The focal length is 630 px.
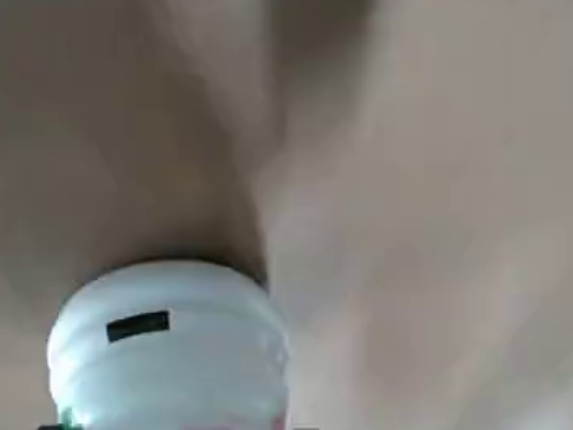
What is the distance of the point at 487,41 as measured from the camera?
119 millimetres

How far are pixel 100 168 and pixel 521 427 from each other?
287 mm

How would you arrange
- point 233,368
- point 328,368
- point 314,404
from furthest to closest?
point 314,404 → point 328,368 → point 233,368

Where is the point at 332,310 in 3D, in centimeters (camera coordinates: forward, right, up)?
(18.8, 1.3, -2.8)

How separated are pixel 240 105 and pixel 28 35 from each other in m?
0.039

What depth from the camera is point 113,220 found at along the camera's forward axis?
13.5cm

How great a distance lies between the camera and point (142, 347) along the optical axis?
0.442 feet

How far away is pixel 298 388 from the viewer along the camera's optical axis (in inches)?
9.11

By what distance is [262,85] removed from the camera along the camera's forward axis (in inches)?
4.54

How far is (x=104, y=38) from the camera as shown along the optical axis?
100mm

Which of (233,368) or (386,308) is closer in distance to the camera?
(233,368)

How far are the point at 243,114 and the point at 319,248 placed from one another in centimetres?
5.2

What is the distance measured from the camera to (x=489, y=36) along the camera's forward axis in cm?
11.9

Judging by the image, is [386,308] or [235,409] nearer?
[235,409]

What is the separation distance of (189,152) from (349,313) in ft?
0.289

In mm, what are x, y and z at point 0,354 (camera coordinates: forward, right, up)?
(170, -81, -39)

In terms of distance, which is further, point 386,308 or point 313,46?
point 386,308

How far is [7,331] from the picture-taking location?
6.35 inches

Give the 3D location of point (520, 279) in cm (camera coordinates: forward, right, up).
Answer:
(19.7, 7.0, -2.0)

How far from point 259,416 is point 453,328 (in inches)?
4.07

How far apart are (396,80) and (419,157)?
2.4 centimetres

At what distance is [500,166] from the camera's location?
0.150 metres

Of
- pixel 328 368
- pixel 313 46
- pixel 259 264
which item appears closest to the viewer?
pixel 313 46
